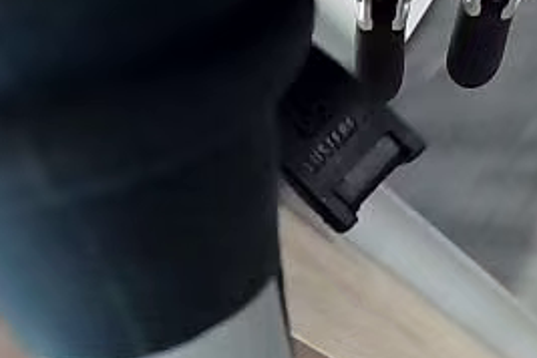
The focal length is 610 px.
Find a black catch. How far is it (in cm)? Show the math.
Location: (336, 149)
Edges: (289, 184), (369, 97)
Span in the image = √((369 - 289)² + (184 - 97)²) = 118 px
Actual span ≈ 2.3 cm
Depth = focal length × actual span / span in the image = 610 × 2.3 / 118 = 11.9 cm
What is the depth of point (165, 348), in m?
0.056
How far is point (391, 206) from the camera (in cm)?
14.3
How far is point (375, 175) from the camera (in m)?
0.120
